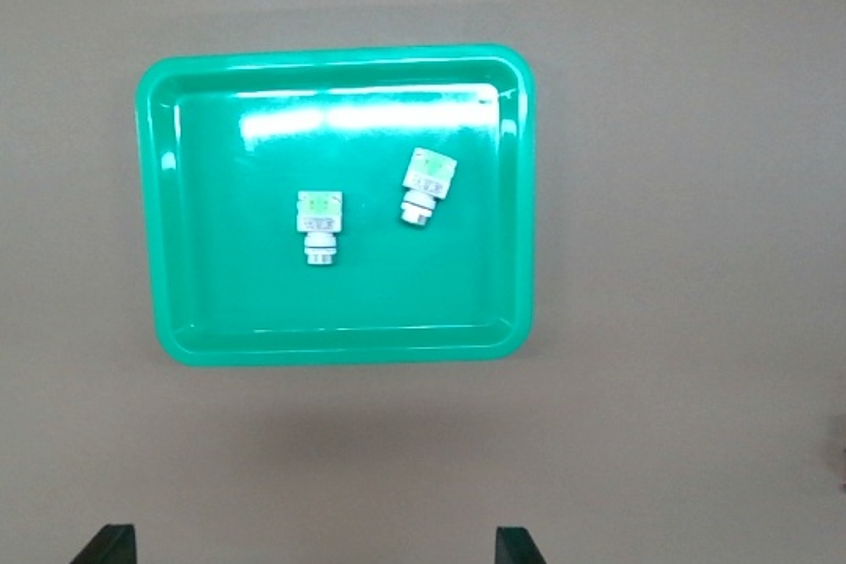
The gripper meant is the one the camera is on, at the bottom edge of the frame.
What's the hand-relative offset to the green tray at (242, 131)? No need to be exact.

left: 91 mm, then up: 187 mm, then forward: 389 mm

